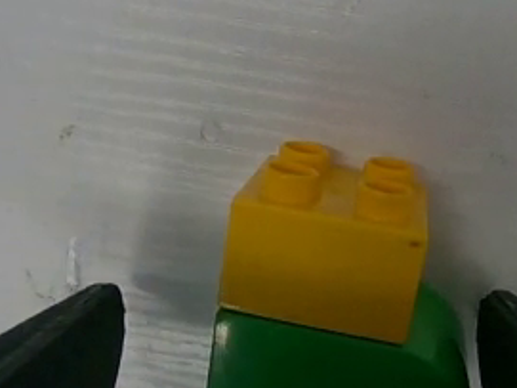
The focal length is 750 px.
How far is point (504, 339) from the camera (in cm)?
12.7
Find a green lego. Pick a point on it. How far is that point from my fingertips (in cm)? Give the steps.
Where the fingertips would meet: pixel (294, 303), depth ~ 14.9 cm
Green lego: pixel (277, 373), depth ~ 12.3 cm
Forward = object depth - fingertip depth = 12.3 - 14.9 = -2.6 cm
Right of the fingertips ~ -0.2 cm
Down from the fingertips ~ 0.9 cm
Distance = sqrt(forward**2 + right**2 + down**2) = sqrt((-2.6)**2 + (-0.2)**2 + 0.9**2) = 2.8 cm
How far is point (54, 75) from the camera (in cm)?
14.5
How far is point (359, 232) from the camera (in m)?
0.12
